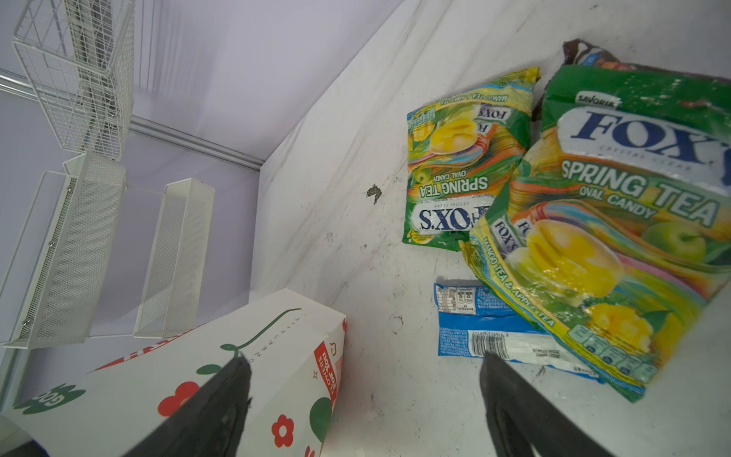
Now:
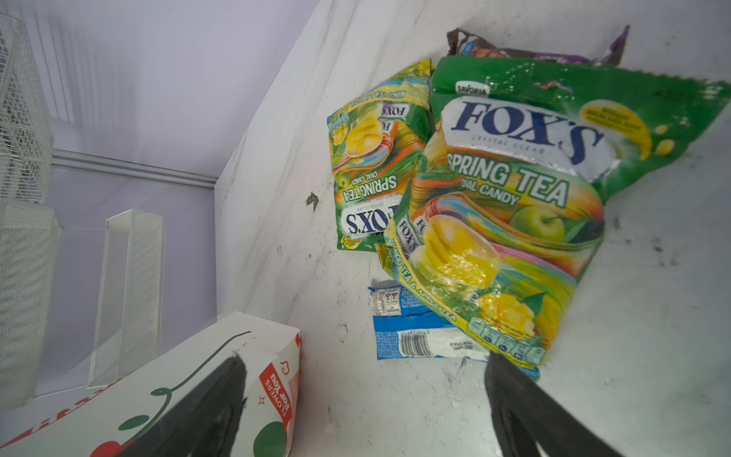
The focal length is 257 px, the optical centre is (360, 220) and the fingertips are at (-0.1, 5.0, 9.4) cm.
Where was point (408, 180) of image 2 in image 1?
[503, 183]
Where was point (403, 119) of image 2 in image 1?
[503, 122]
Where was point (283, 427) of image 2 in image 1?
[330, 404]
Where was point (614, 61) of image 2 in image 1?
out of view
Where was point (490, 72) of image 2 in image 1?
[623, 85]
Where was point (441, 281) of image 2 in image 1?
[546, 285]
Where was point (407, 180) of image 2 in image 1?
[501, 183]
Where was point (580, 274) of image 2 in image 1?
[711, 297]
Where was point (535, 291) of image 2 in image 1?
[659, 308]
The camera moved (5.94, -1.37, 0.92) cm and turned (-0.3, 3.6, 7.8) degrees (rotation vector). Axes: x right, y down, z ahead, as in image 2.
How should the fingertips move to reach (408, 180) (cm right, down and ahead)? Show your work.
Match in image 1: (503, 183)
Lens distortion: small
With the camera's turn undone = (503, 183) rotated by (0.3, -3.6, -7.8) degrees = (477, 165)
Disparity in x = 477 - 408 = 69 px
Pixels from centre = 477 - 360 = 117 px
Depth = (focal length * move right - pixels from centre * move ahead) / disparity = (257 * 5.94 - 117 * 0.92) / 69 = (1526.58 - 107.64) / 69 = 1418.94 / 69 = 20.6 cm
Right of the camera ≈ 3.8 cm
Down from the camera ≈ -3.0 cm
Offset = (right, down, depth) - fingertips = (3.8, -3.0, 20.6) - (-0.1, 5.0, 9.4) = (3.9, -8.0, 11.2) cm
Between the fingers? no
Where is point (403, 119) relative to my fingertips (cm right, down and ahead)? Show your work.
Match in image 1: (503, 122)
Lens distortion: small
With the camera's turn undone = (503, 122) rotated by (0.3, -3.6, -7.8) degrees = (469, 107)
Disparity in x = 469 - 403 = 66 px
Pixels from centre = 469 - 360 = 109 px
Depth = (focal length * move right - pixels from centre * move ahead) / disparity = (257 * 5.94 - 109 * 0.92) / 66 = (1526.58 - 100.28) / 66 = 1426.3 / 66 = 21.6 cm
Right of the camera ≈ 3.6 cm
Down from the camera ≈ -8.1 cm
Offset = (right, down, depth) - fingertips = (3.6, -8.1, 21.6) - (-0.1, 5.0, 9.4) = (3.7, -13.1, 12.2) cm
Between the fingers? no
